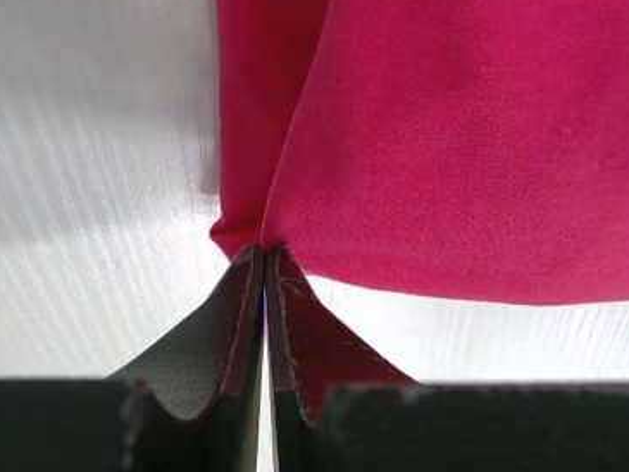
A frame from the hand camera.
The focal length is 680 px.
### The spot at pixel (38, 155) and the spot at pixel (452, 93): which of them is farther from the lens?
The spot at pixel (38, 155)

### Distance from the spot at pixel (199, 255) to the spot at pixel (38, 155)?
55 mm

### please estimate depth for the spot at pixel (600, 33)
123 mm

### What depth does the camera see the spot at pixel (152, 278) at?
194 mm

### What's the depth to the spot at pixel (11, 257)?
177 mm

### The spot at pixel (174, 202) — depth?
177 mm

